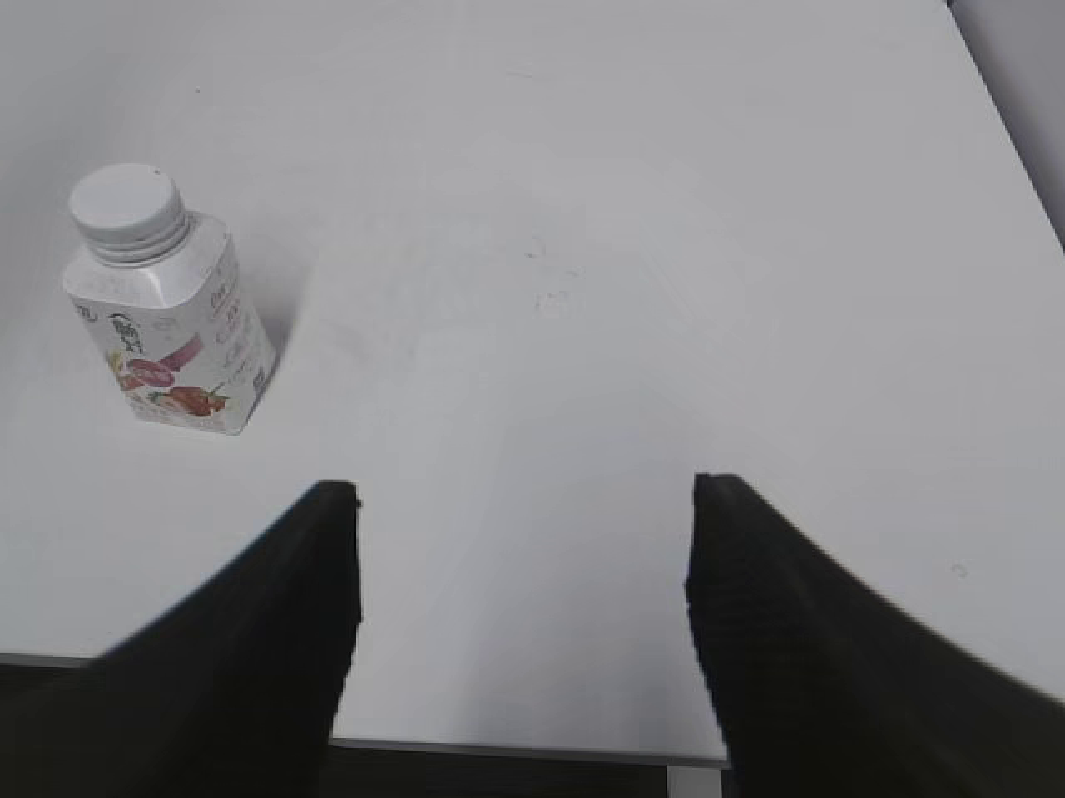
The bottle at [153, 281] lies at roughly 30.7 centimetres from the camera.
A gripper closing on the bottle at [153, 281] needs an opening of about 6.3 centimetres.
